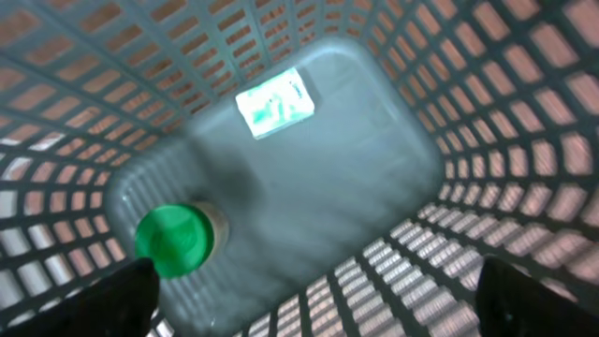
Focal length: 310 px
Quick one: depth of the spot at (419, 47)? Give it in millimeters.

274 mm.

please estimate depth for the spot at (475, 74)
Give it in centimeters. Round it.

23 cm.

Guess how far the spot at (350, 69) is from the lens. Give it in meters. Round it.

0.36 m.

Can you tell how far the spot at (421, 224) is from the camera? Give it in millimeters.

306 mm.

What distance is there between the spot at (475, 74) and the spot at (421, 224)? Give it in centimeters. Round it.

15 cm.

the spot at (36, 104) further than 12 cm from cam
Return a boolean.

True

